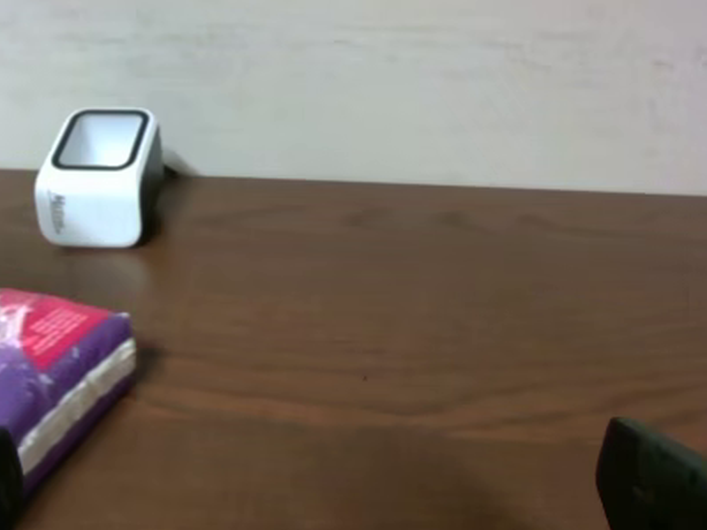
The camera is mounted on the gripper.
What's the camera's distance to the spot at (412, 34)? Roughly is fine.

53 cm

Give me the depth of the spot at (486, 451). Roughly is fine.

31 cm

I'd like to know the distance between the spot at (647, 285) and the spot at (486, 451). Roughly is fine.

23 cm

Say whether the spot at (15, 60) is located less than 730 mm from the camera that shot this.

Yes

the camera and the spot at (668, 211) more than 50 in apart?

No

